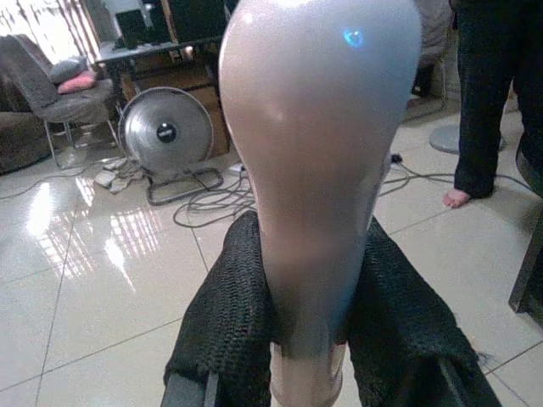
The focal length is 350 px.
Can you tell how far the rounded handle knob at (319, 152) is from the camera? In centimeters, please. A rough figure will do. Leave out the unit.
7
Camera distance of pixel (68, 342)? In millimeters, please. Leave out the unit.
1014
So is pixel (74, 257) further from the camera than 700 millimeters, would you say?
yes
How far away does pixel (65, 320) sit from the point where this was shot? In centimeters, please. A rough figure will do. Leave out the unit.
108
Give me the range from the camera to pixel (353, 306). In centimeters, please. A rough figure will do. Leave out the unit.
7
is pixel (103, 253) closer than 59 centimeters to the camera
no
